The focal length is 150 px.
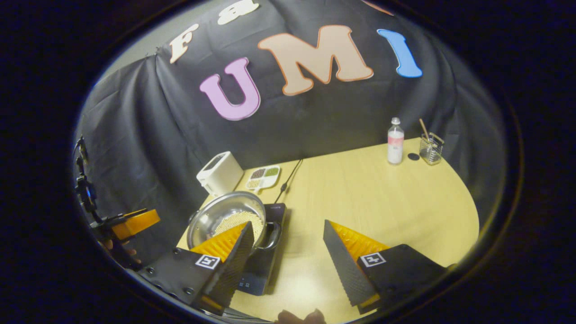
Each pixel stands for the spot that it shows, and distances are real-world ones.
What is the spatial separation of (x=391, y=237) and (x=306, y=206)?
266mm

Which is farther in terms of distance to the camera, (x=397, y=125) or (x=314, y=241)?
(x=397, y=125)

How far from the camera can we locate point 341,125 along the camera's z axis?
0.566m

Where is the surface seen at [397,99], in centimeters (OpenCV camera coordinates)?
(45.8, -31.5, 41.7)

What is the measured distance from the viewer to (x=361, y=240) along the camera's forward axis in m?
0.095

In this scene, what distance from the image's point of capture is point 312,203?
1.375 ft

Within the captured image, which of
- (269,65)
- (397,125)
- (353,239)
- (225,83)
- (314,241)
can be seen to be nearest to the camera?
(353,239)

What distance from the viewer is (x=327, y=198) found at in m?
0.419

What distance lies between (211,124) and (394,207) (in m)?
0.878

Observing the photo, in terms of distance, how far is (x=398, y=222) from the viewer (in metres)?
0.250

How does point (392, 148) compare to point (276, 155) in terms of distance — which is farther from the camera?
point (276, 155)

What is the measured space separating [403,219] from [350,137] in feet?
1.475

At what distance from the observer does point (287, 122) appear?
0.604m

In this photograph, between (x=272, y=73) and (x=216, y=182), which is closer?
(x=272, y=73)

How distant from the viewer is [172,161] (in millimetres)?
739

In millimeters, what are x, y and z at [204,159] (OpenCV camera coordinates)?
(-544, -47, 819)

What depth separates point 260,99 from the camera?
54.9 cm

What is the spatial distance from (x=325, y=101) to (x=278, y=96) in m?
0.192

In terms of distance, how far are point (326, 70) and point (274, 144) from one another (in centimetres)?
44.7

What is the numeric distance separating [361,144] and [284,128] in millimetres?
363

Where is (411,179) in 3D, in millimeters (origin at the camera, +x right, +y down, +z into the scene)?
(401, 52, 344)

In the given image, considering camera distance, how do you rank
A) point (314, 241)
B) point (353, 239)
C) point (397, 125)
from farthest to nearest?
point (397, 125) > point (314, 241) > point (353, 239)

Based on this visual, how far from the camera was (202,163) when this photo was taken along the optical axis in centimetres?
83.7
